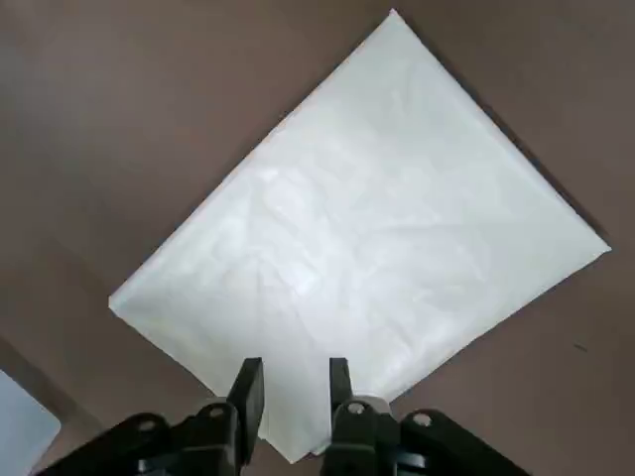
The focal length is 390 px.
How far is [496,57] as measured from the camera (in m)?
0.296

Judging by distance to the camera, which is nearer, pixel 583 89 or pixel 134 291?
pixel 583 89

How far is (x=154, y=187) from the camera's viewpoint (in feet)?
1.219

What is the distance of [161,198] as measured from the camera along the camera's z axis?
0.372 m

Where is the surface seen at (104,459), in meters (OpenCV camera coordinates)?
(-0.050, 0.052, 0.090)

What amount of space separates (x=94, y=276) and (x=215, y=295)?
14.3 centimetres

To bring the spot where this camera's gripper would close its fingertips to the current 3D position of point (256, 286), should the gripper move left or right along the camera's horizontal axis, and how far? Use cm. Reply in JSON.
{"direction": "left", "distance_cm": 5.0}

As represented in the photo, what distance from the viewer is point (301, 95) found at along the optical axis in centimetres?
32.9

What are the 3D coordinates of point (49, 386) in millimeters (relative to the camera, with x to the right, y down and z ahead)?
(-318, 173, 449)

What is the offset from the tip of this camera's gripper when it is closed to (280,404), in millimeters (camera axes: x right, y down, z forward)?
(-30, 111, 229)

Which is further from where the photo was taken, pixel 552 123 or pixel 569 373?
pixel 569 373

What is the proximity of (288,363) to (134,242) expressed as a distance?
0.197 meters

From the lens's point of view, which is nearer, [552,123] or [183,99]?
[552,123]

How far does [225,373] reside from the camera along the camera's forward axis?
0.391 metres

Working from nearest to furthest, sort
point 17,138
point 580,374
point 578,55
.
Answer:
1. point 578,55
2. point 580,374
3. point 17,138

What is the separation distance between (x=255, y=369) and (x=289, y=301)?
0.713 feet

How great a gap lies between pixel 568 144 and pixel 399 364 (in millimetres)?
232

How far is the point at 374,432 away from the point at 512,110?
28.9 cm

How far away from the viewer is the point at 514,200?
309 mm

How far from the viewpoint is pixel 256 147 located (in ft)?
1.110

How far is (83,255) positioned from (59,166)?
0.308 ft

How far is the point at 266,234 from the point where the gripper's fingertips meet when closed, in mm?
207

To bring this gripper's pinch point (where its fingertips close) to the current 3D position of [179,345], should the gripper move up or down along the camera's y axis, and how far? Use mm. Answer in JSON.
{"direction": "down", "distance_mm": 54}

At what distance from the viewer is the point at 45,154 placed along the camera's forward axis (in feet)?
1.266

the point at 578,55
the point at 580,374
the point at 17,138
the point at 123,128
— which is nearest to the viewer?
the point at 578,55

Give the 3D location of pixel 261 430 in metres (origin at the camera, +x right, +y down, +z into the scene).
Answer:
(-0.059, 0.197, 0.394)

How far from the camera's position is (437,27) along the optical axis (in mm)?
299
